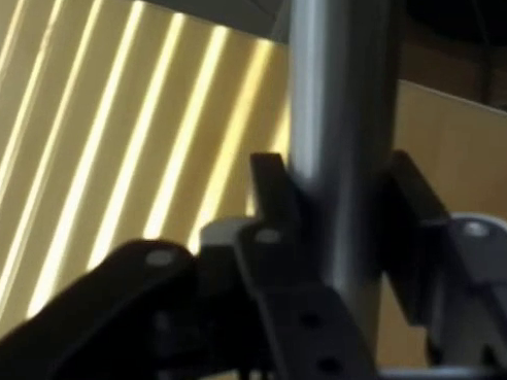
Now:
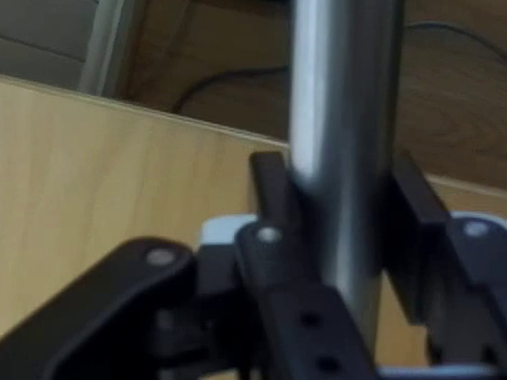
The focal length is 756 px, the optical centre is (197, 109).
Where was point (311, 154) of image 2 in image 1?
moved
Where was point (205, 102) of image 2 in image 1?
hidden
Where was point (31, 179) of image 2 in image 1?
hidden
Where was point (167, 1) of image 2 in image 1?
hidden
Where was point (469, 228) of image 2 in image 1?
on the gripper
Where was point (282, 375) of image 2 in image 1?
on the gripper
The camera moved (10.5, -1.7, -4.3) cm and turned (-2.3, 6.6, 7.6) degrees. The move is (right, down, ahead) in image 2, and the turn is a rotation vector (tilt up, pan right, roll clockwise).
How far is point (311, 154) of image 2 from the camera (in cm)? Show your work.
Match in image 1: it moved, so can't triangulate
Estimated depth ~ 14.9 cm
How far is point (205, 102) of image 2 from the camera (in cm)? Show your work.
Match in image 1: hidden, so can't triangulate
Estimated depth ~ 105.3 cm
